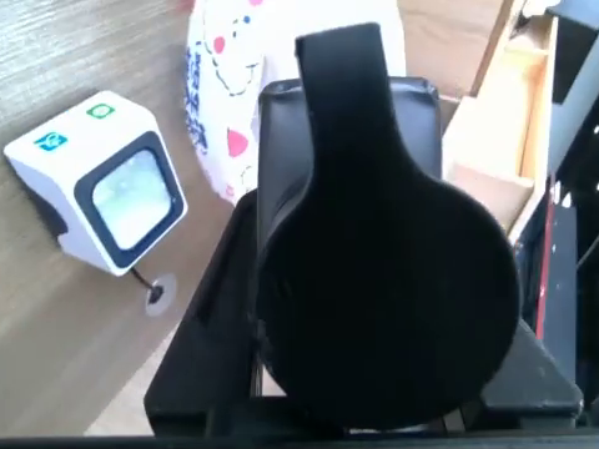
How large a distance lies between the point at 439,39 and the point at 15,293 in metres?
0.751

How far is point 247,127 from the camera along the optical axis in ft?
1.202

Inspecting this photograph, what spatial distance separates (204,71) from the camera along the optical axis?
0.351 meters

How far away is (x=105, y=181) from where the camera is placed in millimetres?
298

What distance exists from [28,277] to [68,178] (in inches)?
4.95

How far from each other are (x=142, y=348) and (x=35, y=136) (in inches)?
13.42

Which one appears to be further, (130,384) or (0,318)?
(130,384)

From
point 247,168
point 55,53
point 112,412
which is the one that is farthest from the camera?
point 112,412

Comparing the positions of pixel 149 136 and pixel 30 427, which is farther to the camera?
pixel 30 427

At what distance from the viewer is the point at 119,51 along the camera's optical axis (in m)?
0.340

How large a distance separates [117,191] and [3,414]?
0.815 ft

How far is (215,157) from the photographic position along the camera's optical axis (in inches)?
15.40

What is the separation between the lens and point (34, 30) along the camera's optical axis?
0.271 meters

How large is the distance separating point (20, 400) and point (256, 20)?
1.339ft

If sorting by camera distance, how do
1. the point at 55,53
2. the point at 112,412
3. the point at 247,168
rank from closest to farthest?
the point at 55,53, the point at 247,168, the point at 112,412

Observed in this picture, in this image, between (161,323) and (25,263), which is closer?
(25,263)

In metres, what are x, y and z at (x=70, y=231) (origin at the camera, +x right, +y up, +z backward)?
(-0.178, -0.005, -0.314)

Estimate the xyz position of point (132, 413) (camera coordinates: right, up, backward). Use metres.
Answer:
(-0.199, -0.226, -0.483)

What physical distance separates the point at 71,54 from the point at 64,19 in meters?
0.024

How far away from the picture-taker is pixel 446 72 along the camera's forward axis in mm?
766

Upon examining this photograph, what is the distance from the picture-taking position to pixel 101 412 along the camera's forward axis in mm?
506

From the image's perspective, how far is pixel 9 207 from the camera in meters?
0.302

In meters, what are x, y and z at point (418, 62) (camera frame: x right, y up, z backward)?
(0.228, 0.309, -0.776)
